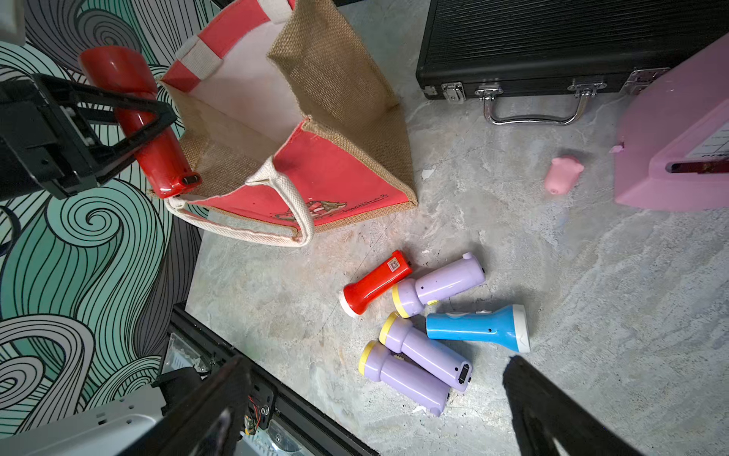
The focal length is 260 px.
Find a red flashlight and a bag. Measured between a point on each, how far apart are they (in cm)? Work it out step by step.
Red flashlight: pixel (360, 292), depth ~ 38.5 cm
Bag: pixel (335, 170), depth ~ 27.3 cm
Gap in the image plane ~ 15.0 cm
Depth gap = 38.5 - 27.3 = 11.2 cm
Straight-line distance = sqrt(gap in the image plane**2 + depth gap**2) = sqrt(15.0**2 + 11.2**2) = 18.7 cm
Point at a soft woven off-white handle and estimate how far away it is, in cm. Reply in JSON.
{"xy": [267, 176], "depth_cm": 22.5}
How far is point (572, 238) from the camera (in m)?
0.308
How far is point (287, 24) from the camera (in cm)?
23.6
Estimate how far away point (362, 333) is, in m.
0.414
